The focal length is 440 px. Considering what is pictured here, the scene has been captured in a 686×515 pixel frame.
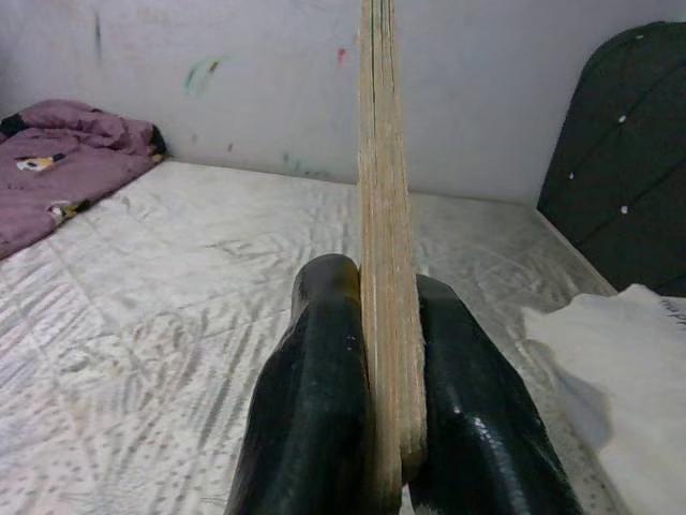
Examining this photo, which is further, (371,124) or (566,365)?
(566,365)

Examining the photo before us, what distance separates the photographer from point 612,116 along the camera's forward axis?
1.104 metres

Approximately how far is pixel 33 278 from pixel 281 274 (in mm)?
456

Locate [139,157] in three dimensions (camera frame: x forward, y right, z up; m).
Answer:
(1.342, -0.636, 0.305)

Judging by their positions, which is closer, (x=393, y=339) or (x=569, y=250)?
(x=393, y=339)

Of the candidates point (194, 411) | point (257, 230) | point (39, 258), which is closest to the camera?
point (194, 411)

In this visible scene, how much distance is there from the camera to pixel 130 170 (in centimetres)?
127.0

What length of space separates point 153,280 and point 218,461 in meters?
0.432

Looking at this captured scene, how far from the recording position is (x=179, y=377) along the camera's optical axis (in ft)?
2.067

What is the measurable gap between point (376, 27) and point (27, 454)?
2.019 feet

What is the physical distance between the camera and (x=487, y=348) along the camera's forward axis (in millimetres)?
66

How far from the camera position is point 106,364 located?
637mm

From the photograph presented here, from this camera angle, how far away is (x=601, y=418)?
1.817 ft

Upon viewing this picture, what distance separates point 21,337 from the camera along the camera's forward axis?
0.666 metres

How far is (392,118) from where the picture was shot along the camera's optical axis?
0.321 ft

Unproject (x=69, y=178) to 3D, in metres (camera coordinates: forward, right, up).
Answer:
(1.150, -0.734, 0.205)

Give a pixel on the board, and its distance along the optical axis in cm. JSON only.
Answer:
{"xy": [384, 204], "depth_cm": 8.1}

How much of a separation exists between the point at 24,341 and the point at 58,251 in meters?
0.287
